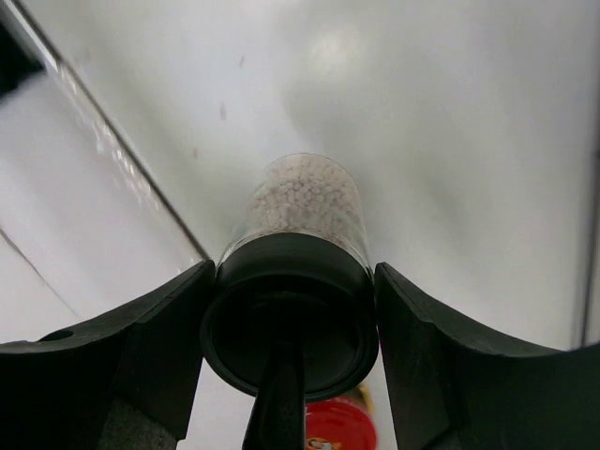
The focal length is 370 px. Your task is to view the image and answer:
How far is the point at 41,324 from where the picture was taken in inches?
14.37

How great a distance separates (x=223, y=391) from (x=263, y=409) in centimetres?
33.1

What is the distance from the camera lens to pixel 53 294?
35.2 centimetres

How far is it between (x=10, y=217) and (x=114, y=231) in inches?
3.70

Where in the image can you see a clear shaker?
(298, 201)

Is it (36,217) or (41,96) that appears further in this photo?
(36,217)

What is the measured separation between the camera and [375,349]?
0.12 m

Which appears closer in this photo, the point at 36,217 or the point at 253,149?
the point at 253,149

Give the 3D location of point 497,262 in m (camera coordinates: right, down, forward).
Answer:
(0.169, 0.036, 0.328)

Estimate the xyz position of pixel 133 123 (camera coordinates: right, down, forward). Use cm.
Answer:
(-14.0, -8.0, 29.3)

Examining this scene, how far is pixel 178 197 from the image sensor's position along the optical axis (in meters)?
0.31

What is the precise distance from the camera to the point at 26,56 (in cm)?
27.8

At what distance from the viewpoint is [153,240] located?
32.7 centimetres

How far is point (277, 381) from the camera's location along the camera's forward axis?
0.328 feet

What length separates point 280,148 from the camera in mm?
298

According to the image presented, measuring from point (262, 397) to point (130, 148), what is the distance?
0.879 feet

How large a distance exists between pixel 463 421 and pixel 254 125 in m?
0.26

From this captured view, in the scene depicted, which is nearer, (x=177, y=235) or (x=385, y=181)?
(x=385, y=181)
